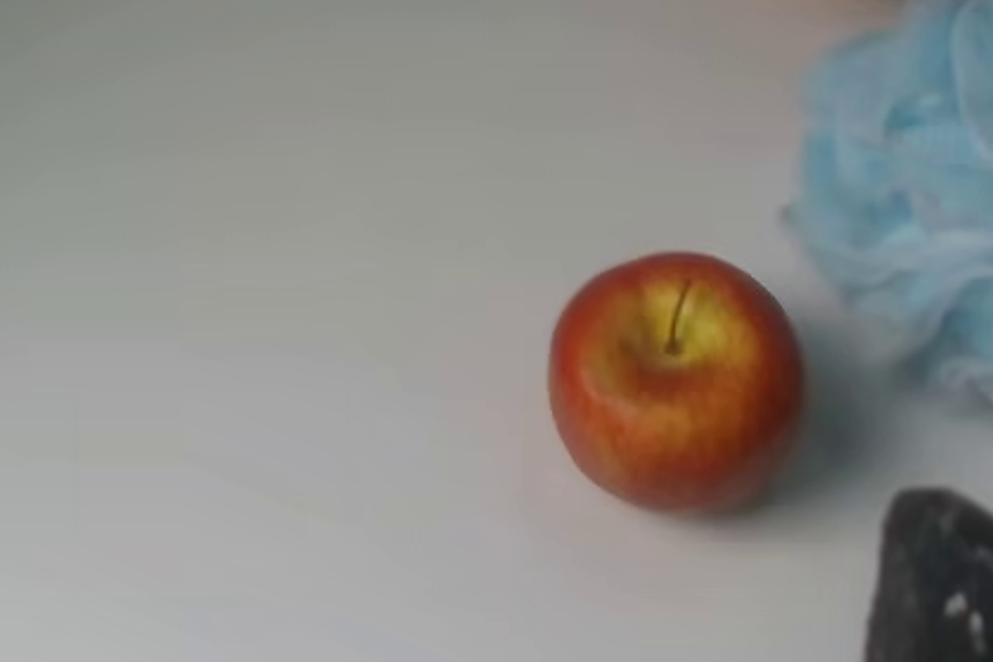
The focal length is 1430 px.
<question>Direction check: does moving the pouf to the apple mean going left or right in the image?</question>
<answer>left</answer>
<question>Which direction in the image, down or up, should the apple be moved toward the pouf?</question>
<answer>up</answer>
